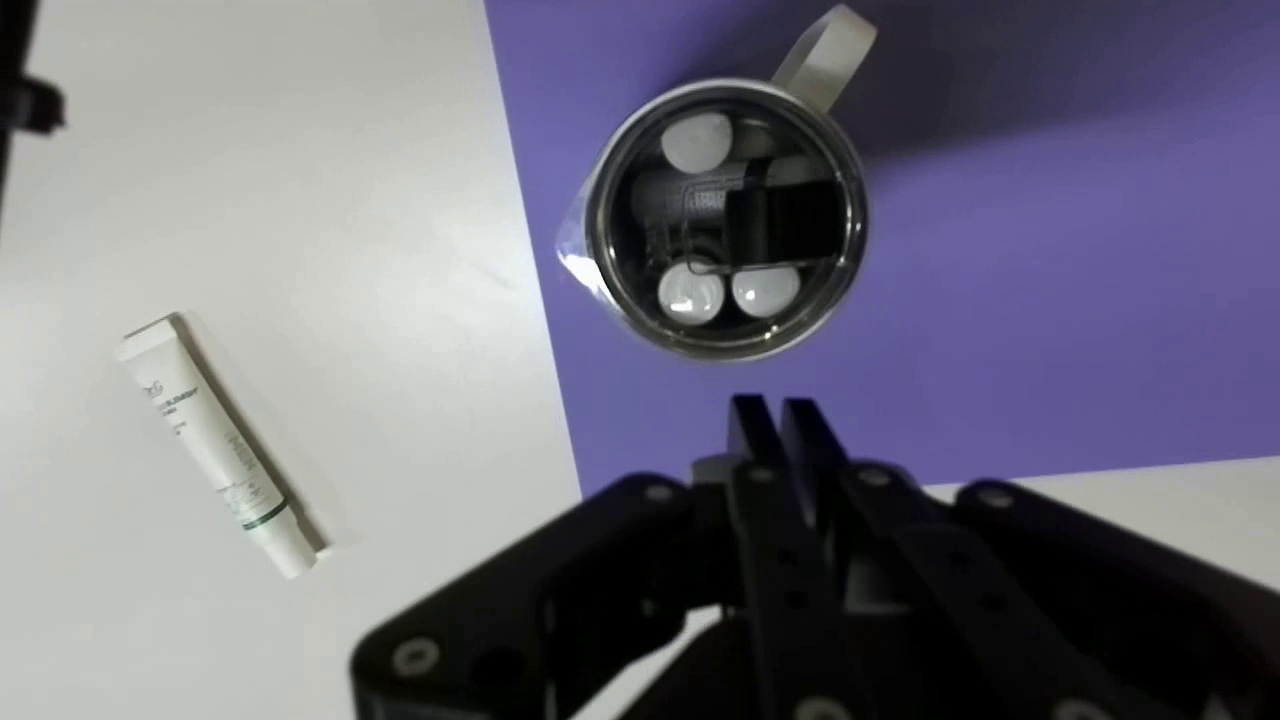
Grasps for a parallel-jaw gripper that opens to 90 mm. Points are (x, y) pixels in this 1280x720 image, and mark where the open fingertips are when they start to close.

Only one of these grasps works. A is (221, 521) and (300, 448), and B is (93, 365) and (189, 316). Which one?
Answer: A

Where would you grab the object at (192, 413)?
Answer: [[185, 469], [272, 416]]

